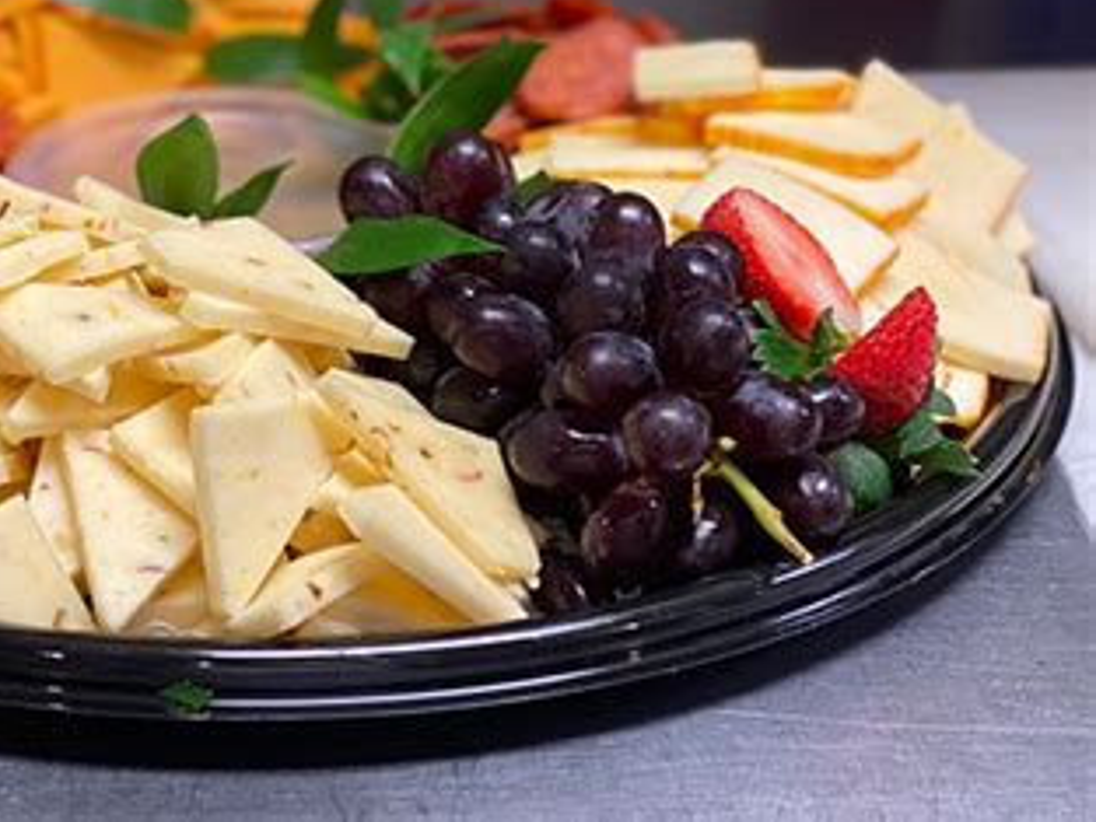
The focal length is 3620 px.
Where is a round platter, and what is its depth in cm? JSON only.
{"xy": [225, 673], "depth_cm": 82.0}
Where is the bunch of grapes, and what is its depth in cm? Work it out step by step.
Position in the image: (600, 372)
Endpoints: (355, 162), (831, 540)
Size in the image = sqrt((831 - 355)^2 + (540 - 162)^2) = 608 px
True size ≈ 14.5 cm
Depth = focal length * true size / size in the image = 3620 * 14.5 / 608 = 86.3 cm
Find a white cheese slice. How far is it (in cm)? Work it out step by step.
Position in the image: (253, 491)
Endpoints: (225, 613), (271, 400)
Size in the image = sqrt((271 - 225)^2 + (613 - 400)^2) = 218 px
True size ≈ 5.1 cm
Depth = focal length * true size / size in the image = 3620 * 5.1 / 218 = 84.7 cm
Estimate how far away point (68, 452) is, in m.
0.869
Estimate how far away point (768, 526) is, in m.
0.859
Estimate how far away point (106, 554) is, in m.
0.846
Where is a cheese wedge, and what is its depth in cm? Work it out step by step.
Position in the image: (257, 274)
Endpoints: (148, 236), (379, 320)
Size in the image = sqrt((379 - 148)^2 + (320 - 236)^2) = 246 px
True size ≈ 6.0 cm
Depth = focal length * true size / size in the image = 3620 * 6.0 / 246 = 88.3 cm
